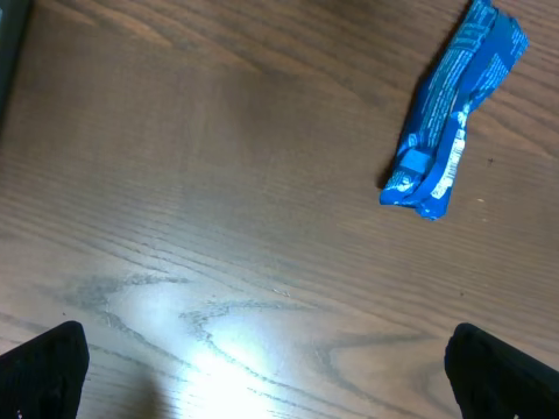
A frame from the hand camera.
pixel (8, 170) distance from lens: 29.4 cm
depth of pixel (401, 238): 33.7 cm
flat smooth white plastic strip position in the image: not visible
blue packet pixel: (452, 111)
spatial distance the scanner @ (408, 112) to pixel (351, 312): not in frame
